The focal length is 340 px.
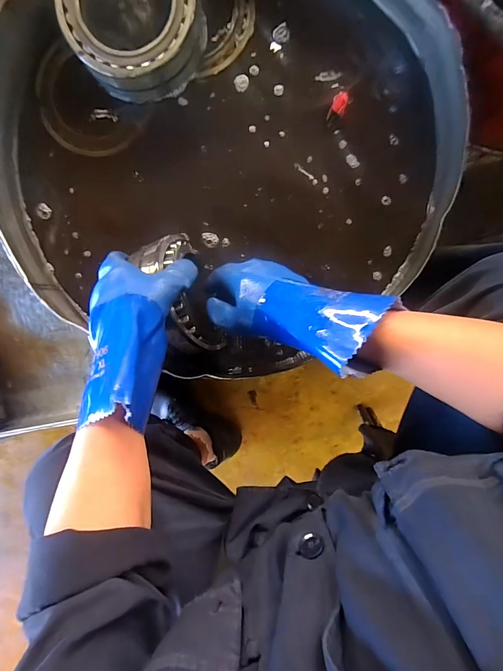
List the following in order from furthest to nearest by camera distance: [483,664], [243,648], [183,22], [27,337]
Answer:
1. [27,337]
2. [183,22]
3. [243,648]
4. [483,664]

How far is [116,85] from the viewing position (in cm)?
46.0

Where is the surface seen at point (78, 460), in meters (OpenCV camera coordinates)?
(-0.156, 0.113, 0.309)

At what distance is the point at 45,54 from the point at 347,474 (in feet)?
2.160

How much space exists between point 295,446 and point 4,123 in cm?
77.0

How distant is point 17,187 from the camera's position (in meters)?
0.465

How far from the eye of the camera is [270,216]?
18.42 inches

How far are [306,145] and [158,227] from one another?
228mm

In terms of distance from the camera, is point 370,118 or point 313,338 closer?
point 313,338

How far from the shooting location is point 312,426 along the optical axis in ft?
2.619

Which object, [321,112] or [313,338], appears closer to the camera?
[313,338]

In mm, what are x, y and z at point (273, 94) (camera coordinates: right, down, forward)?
(29, -318, 452)

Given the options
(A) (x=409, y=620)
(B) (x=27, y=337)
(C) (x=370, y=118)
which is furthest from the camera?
(B) (x=27, y=337)

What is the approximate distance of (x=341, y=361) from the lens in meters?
0.269

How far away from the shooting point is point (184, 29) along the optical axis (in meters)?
0.402

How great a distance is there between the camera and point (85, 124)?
0.469 meters

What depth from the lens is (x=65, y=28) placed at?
403 millimetres

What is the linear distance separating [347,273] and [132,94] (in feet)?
1.237

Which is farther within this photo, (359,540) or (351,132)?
(351,132)

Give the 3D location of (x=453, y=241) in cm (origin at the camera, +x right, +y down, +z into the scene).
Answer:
(45.2, -21.1, 76.4)

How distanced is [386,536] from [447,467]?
61 mm

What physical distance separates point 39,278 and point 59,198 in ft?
0.391

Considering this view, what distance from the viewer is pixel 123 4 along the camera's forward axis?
0.437 metres
